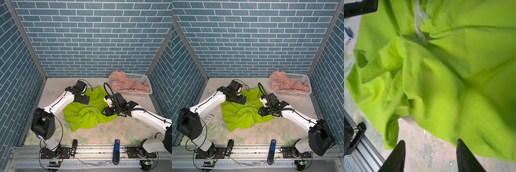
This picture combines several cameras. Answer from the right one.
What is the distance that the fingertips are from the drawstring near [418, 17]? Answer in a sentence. The gap between the jaw tips and the drawstring near [418, 17] is about 22.4 centimeters.
